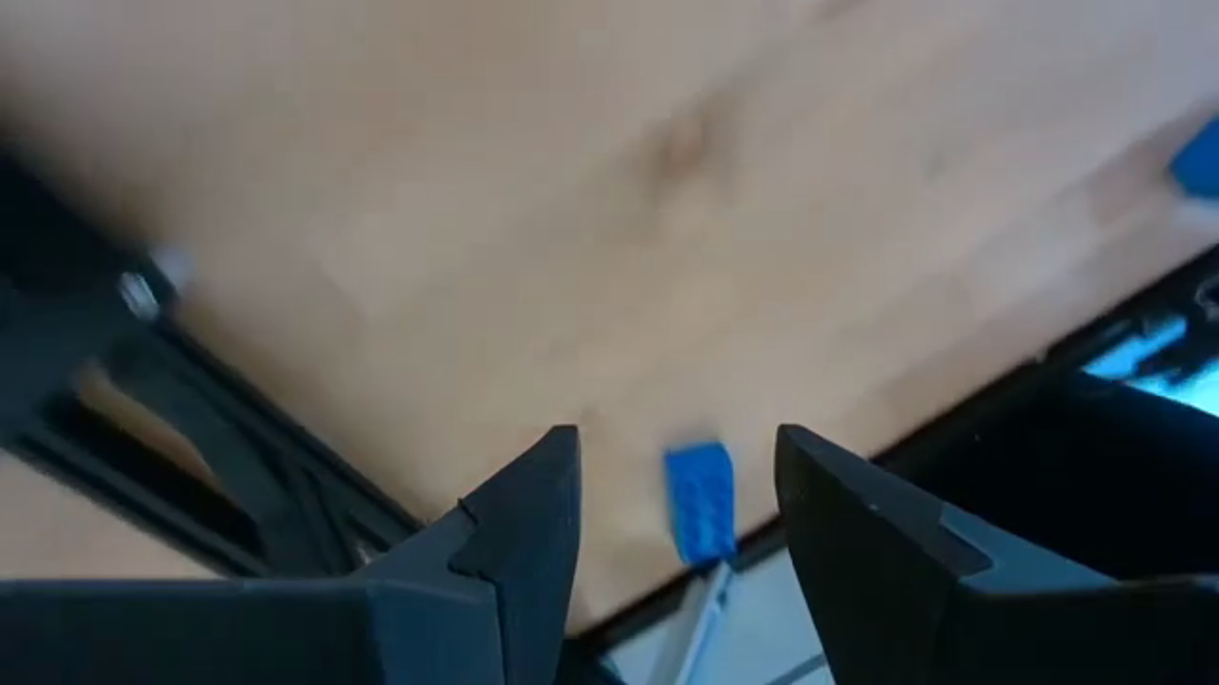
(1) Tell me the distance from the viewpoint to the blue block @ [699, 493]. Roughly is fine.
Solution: 32 cm
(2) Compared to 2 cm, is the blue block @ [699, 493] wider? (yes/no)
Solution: yes
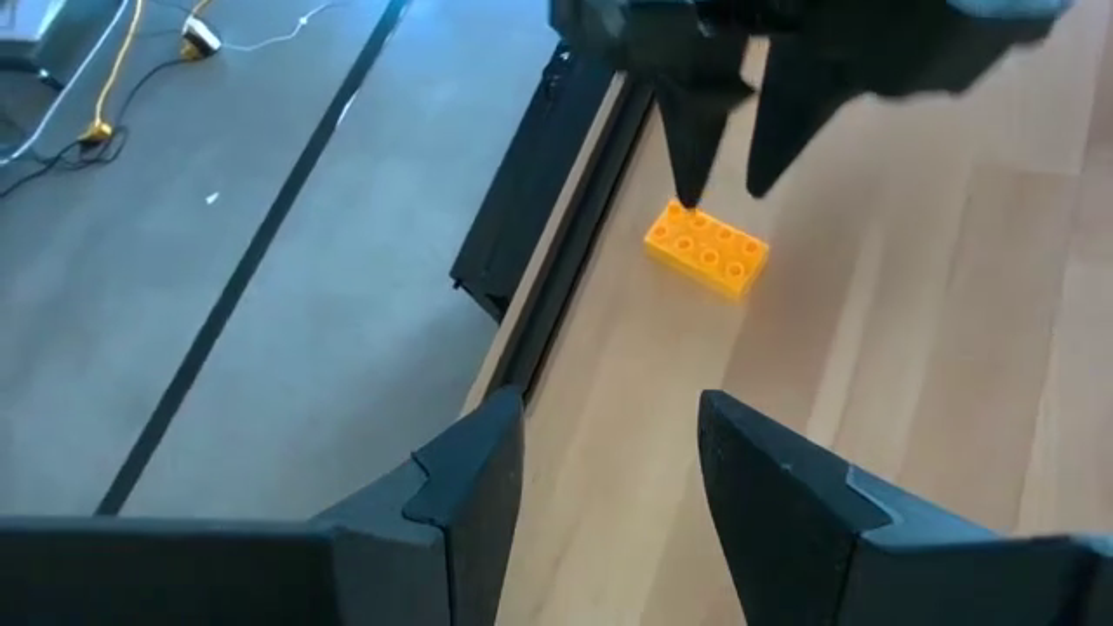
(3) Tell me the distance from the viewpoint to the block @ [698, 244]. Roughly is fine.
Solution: 33 cm
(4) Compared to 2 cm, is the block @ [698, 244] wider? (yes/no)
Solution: yes
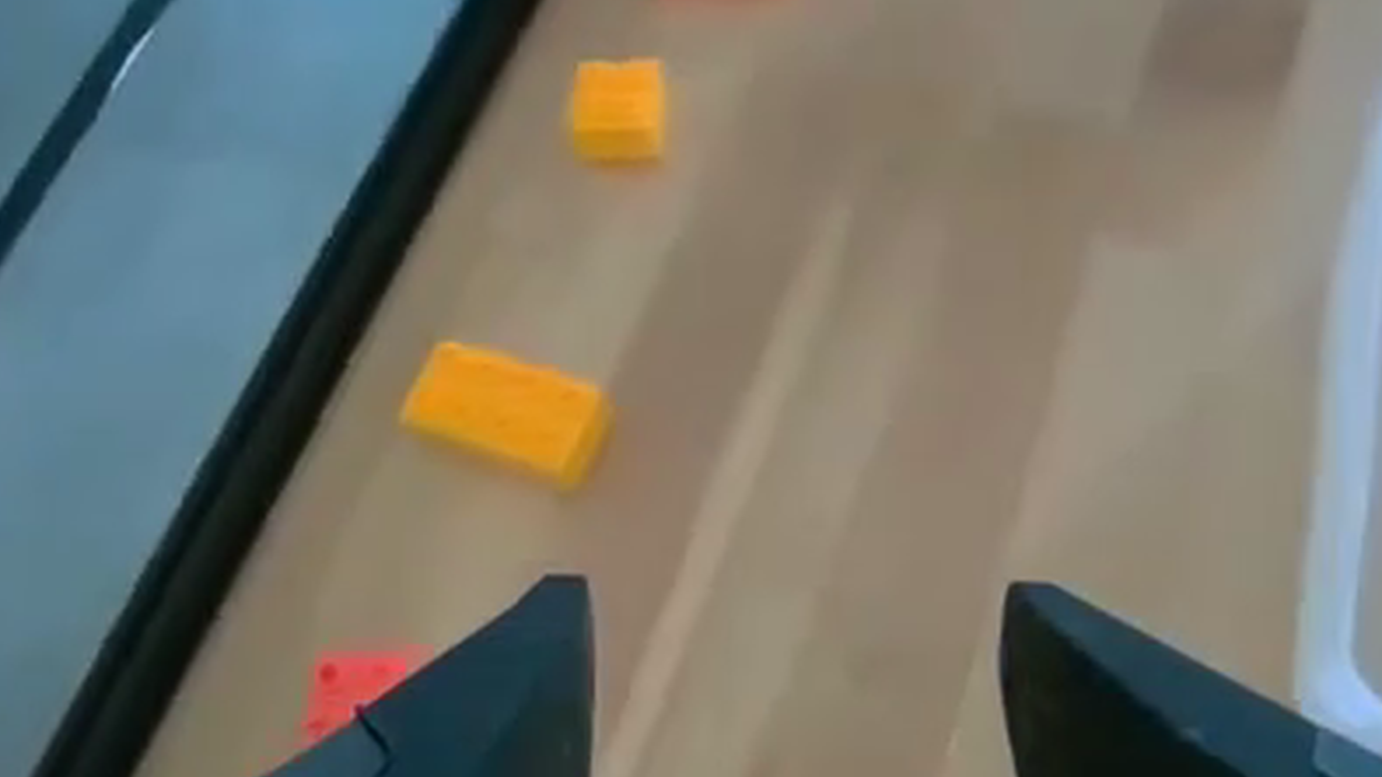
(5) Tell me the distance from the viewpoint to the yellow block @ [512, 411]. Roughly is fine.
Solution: 38 cm
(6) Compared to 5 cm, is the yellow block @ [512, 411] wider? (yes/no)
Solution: no
